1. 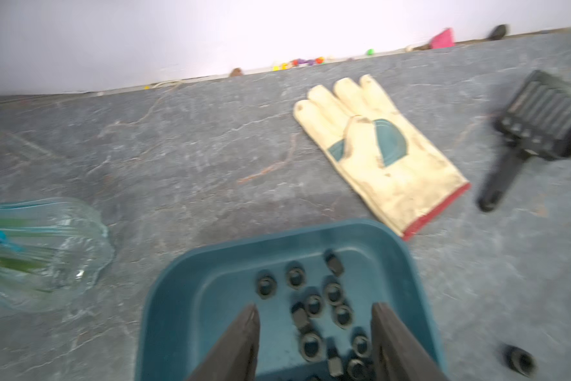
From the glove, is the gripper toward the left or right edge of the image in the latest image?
left
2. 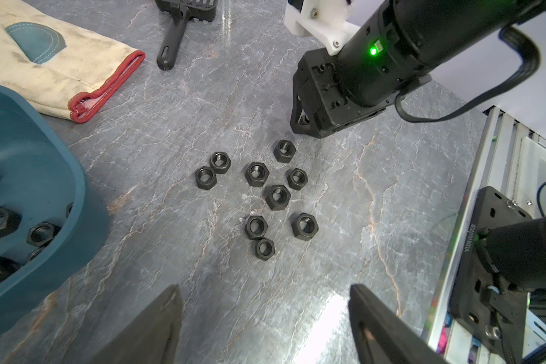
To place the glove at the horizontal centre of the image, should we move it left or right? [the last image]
right
